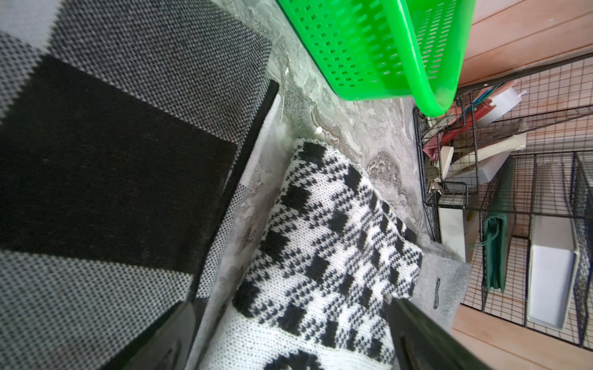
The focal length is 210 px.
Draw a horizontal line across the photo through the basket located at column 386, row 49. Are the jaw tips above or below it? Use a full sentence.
In the photo, the jaw tips are below the basket located at column 386, row 49.
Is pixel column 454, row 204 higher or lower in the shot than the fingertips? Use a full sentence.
In the shot, pixel column 454, row 204 appears higher than the fingertips.
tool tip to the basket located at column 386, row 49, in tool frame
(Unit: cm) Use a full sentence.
In gripper coordinates, the offset from the fingertips to the basket is 6.8 cm to the right, 10.4 cm up and 11.3 cm forward.
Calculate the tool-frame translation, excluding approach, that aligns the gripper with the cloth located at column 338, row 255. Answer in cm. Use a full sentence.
The sideways and vertical offset from the gripper's axis to the cloth located at column 338, row 255 is 3.8 cm to the right and 3.3 cm down.
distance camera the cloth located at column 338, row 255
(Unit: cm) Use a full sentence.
From where the picture was taken, the cloth located at column 338, row 255 is about 16.8 cm away.
